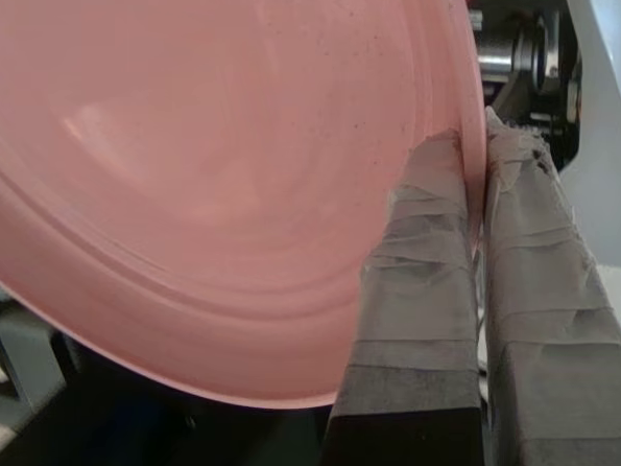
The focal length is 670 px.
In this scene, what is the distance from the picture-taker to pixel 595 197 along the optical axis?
3.208ft

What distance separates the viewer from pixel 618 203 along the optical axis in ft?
3.167

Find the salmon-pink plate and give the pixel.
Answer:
(114, 86)

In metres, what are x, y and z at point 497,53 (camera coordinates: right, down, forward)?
(0.267, -0.256, 0.918)

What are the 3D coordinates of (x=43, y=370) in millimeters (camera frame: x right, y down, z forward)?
(-209, 108, 582)

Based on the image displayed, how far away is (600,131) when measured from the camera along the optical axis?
2.956 ft

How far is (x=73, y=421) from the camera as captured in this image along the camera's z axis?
0.447 metres

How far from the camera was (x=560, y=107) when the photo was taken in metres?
0.964

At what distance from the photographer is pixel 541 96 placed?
957mm

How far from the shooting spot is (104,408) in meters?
0.453

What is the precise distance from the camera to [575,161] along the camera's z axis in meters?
0.952
